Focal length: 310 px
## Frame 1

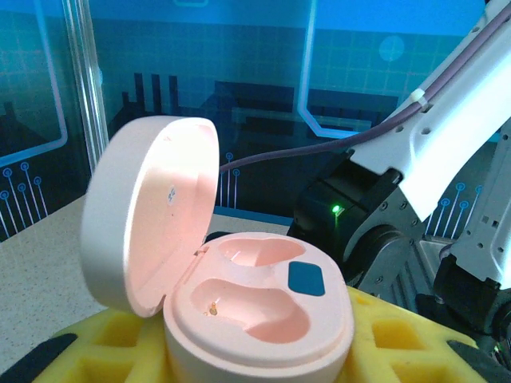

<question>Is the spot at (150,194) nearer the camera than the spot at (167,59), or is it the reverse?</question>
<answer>the spot at (150,194)</answer>
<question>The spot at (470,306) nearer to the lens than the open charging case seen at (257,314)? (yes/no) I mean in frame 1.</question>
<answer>no</answer>
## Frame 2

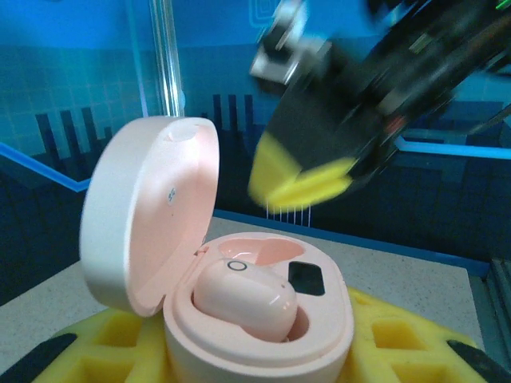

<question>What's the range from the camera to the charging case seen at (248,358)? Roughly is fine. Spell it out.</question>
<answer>five centimetres</answer>
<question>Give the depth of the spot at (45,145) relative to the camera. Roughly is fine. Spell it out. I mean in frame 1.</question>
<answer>sixty-six centimetres</answer>
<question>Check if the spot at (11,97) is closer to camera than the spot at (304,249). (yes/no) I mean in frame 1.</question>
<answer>no</answer>
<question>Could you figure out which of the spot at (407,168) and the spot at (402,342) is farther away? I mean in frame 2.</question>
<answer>the spot at (407,168)</answer>
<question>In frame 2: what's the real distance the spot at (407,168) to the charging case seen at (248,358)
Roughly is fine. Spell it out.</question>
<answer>sixty-four centimetres</answer>
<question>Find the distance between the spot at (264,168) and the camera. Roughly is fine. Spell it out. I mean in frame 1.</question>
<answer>seventy-two centimetres</answer>
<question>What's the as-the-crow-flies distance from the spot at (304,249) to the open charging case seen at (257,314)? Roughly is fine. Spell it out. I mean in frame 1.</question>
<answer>three centimetres</answer>
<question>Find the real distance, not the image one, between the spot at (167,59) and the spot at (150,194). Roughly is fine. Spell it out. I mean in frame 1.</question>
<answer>sixty-nine centimetres</answer>
